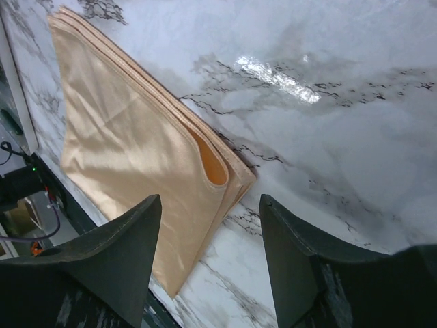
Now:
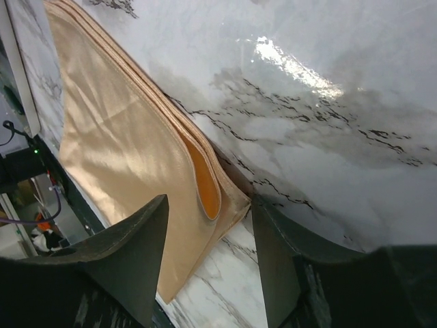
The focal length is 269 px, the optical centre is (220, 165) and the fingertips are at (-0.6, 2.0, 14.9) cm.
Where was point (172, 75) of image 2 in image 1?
[159, 69]
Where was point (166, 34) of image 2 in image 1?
[152, 34]
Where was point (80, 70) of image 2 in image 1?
[81, 78]
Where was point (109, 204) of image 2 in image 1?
[111, 206]
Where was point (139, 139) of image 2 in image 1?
[140, 134]
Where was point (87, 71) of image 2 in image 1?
[88, 77]
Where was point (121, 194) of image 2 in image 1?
[122, 193]
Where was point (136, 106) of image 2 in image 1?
[136, 103]
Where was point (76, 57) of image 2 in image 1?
[77, 66]
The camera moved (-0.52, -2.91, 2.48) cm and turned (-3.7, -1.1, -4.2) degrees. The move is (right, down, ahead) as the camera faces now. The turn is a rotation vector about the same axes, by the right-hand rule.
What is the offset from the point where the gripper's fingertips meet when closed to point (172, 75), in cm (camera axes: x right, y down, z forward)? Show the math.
In image 1: (159, 69)
Lens distortion: small
With the camera's turn undone = (159, 69) rotated by (3.7, 1.1, 4.2) degrees = (171, 45)
Disparity in y = 45 - 75 = -30 px
Pixels from centre = 45 - 165 = -120 px
Depth = (focal length * move down - pixels from centre * move ahead) / disparity = (269 * (-2.91) - (-120) * 2.48) / (-30) = (-782.79 - (-297.6)) / (-30) = -485.19 / (-30) = 16.2 cm
Right of the camera = (x - centre x) * depth / focal length = (172 - 220) * 16.2 / 269 = -2.9 cm
Down from the camera = (y - centre y) * depth / focal length = (75 - 165) * 16.2 / 269 = -5.4 cm
Offset = (right, down, depth) - fingertips = (-2.9, -5.4, 16.2) - (-0.6, 2.0, 14.9) = (-2.3, -7.4, 1.3) cm
Between the fingers? no
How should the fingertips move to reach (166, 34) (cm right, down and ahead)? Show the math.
In image 1: (152, 34)
Lens distortion: small
With the camera's turn undone = (152, 34) rotated by (3.7, 1.1, 4.2) degrees = (166, 8)
Disparity in y = 8 - 34 = -26 px
Pixels from centre = 8 - 165 = -157 px
Depth = (focal length * move down - pixels from centre * move ahead) / disparity = (269 * (-2.91) - (-157) * 2.48) / (-26) = (-782.79 - (-389.36)) / (-26) = -393.43 / (-26) = 15.1 cm
Right of the camera = (x - centre x) * depth / focal length = (166 - 220) * 15.1 / 269 = -3.0 cm
Down from the camera = (y - centre y) * depth / focal length = (34 - 165) * 15.1 / 269 = -7.4 cm
Offset = (right, down, depth) - fingertips = (-3.0, -7.4, 15.1) - (-0.6, 2.0, 14.9) = (-2.4, -9.4, 0.2) cm
Between the fingers? no
